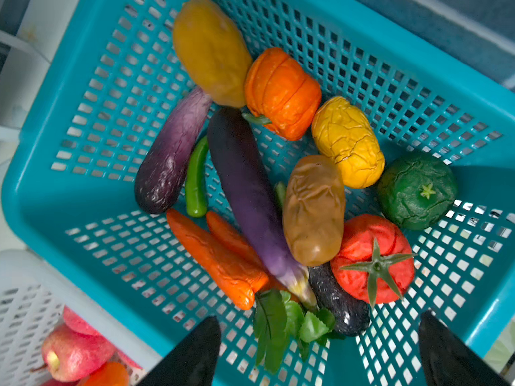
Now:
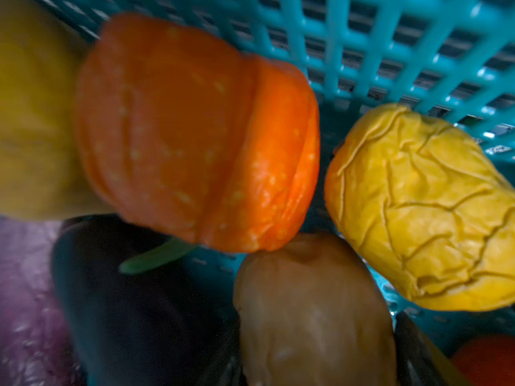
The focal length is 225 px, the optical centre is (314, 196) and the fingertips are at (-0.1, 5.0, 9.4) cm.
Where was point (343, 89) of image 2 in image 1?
[328, 89]
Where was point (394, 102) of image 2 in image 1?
[341, 95]
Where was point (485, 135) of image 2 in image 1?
[374, 119]
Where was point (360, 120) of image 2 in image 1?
[330, 98]
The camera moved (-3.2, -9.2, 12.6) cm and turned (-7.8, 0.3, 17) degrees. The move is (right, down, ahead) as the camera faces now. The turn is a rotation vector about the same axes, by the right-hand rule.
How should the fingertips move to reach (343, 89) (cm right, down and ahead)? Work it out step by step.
Match in image 1: (328, 89)
Lens distortion: small, but non-square pixels can throw off triangulation
Estimated depth ≈ 8.2 cm
Right of the camera ≈ 1.1 cm
Down from the camera ≈ -3.7 cm
From the fingertips = (right, down, depth) − fingertips = (1.1, -3.7, 8.2) − (-0.1, 5.0, 9.4) = (1.2, -8.7, -1.2) cm
Would closing now pinch that exact spot? no
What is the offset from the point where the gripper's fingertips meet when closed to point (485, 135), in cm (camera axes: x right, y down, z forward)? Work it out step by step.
Match in image 1: (374, 119)
Lens distortion: small
Without the rotation = (374, 119) rotated by (7.8, -0.3, -17) degrees = (345, 68)
Parallax in x = 345 − 485 = -140 px
Pixels from centre = 345 − 314 = 31 px
Depth = (focal length × move right − pixels from centre × move ahead) ÷ parallax = (225 × (-3.2) − 31 × 12.6) ÷ (-140) = (-720 − 390.6) ÷ (-140) = -1110.6 ÷ (-140) = 7.9 cm
Right of the camera ≈ 6.0 cm
Down from the camera ≈ -2.0 cm
From the fingertips = (right, down, depth) − fingertips = (6.0, -2.0, 7.9) − (-0.1, 5.0, 9.4) = (6.1, -7.0, -1.5) cm
Would closing now pinch that exact spot? no
